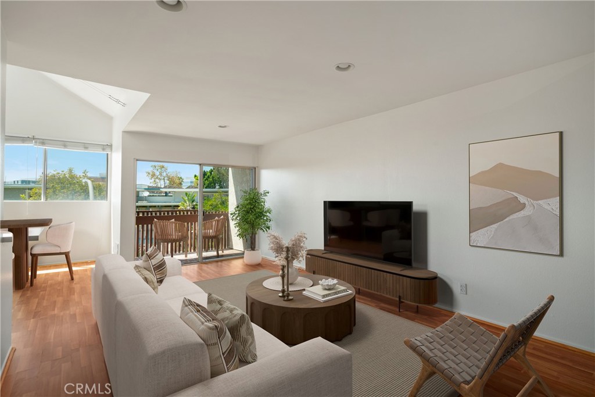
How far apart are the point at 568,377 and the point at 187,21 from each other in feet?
12.0

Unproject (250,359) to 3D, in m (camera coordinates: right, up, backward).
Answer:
(-0.25, -0.86, -1.61)

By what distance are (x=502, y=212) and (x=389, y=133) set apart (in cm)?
168

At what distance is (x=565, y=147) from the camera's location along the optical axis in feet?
8.61

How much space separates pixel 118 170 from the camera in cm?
534

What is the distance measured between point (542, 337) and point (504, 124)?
2.03 metres

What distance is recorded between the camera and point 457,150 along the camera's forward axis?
3344 millimetres

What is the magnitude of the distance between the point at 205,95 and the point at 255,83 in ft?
2.35

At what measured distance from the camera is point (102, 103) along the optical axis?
5.57 meters

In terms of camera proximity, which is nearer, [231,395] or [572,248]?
[231,395]

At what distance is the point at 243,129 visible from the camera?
5.15 metres

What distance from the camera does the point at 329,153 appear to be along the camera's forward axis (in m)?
4.98

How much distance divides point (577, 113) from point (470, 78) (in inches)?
36.0

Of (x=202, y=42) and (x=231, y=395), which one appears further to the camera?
(x=202, y=42)

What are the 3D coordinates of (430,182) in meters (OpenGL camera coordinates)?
(1.60, 0.19, -3.60)

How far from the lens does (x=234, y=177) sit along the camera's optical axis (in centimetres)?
646

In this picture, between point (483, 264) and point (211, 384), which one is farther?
point (483, 264)

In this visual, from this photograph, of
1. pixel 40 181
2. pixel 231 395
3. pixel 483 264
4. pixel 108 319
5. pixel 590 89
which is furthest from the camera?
pixel 40 181

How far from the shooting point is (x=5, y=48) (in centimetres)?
223

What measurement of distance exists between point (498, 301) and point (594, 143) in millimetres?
1648

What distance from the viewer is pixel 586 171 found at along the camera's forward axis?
98.9 inches

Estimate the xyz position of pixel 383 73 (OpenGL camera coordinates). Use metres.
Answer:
(0.81, 1.18, -2.84)

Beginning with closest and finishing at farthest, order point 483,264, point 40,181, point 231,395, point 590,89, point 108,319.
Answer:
1. point 231,395
2. point 108,319
3. point 590,89
4. point 483,264
5. point 40,181
